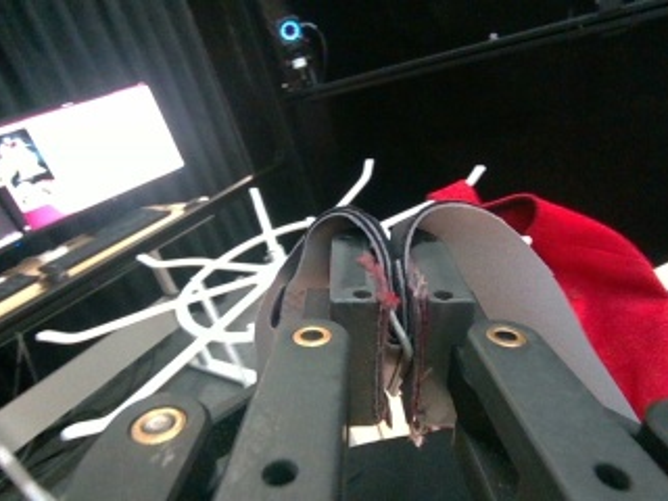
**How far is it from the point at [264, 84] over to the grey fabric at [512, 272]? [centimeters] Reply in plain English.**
The straight-line distance between the point at [264, 84] and the grey fabric at [512, 272] is 154 cm.

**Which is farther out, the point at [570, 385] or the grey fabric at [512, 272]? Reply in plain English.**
Out of the point at [570, 385] and the grey fabric at [512, 272], the one further from the camera is the grey fabric at [512, 272].

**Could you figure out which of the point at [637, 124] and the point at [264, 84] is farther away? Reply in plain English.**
When the point at [637, 124] and the point at [264, 84] are compared by camera distance, the farther is the point at [264, 84].

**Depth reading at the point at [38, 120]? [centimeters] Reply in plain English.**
The z-distance from the camera to the point at [38, 120] is 149 cm.

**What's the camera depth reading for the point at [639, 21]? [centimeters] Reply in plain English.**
The range from the camera to the point at [639, 21] is 99 cm.

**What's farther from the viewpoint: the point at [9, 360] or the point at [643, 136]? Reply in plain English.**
Checking the point at [9, 360] against the point at [643, 136], the farther from the camera turns out to be the point at [9, 360].

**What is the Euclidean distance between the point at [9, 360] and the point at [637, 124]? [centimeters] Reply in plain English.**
distance from the point at [9, 360] to the point at [637, 124] is roughly 218 cm

